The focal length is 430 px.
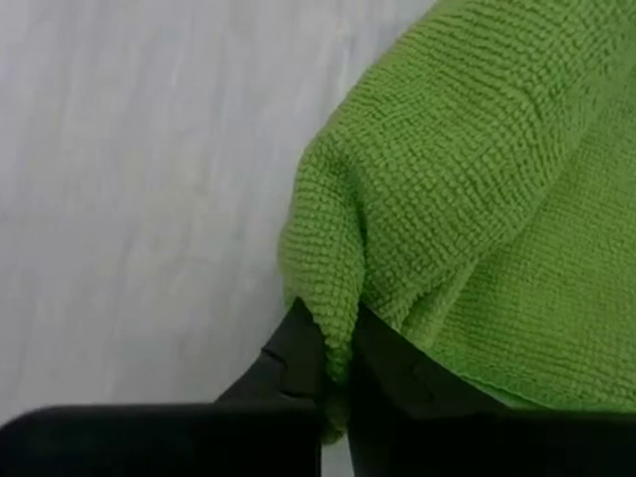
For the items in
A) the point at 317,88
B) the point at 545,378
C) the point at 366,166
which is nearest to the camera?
the point at 366,166

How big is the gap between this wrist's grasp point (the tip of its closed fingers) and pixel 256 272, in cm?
2.7

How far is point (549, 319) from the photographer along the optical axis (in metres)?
0.115

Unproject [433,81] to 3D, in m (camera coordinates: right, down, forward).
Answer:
(0.025, -0.035, 0.096)

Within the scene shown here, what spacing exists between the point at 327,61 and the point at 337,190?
0.194 ft

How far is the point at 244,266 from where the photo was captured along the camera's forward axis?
122 mm

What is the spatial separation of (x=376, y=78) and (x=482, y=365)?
7.7cm

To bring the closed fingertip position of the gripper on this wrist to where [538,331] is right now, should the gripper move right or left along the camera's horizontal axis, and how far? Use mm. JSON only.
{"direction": "right", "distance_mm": 52}

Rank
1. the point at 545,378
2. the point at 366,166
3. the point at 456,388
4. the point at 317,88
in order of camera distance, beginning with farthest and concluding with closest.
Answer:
the point at 317,88 → the point at 545,378 → the point at 366,166 → the point at 456,388

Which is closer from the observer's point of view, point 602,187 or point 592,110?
point 592,110

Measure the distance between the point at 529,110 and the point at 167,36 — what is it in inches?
4.20

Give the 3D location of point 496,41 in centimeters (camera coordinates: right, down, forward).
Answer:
(3.8, -4.2, 9.3)

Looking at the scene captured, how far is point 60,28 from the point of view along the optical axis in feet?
0.432

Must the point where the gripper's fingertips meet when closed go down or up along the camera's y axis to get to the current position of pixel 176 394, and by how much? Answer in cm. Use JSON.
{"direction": "down", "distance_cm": 2.4}

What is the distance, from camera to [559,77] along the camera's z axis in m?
0.092

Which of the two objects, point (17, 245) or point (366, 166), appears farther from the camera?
point (17, 245)

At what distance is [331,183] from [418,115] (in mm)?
24

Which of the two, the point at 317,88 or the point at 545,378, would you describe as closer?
the point at 545,378

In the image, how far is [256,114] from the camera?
130 mm

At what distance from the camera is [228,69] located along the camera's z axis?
13.2 centimetres

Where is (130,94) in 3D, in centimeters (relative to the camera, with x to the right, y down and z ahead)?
(-5.8, -4.4, 12.9)

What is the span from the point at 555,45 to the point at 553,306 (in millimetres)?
64

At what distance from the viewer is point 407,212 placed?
0.298 ft

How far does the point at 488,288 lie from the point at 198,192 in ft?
0.279

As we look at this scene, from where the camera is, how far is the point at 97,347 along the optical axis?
0.116 m

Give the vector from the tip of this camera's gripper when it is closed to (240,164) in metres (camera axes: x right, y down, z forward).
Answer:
(-0.028, -0.040, 0.018)

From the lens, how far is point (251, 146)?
0.128m
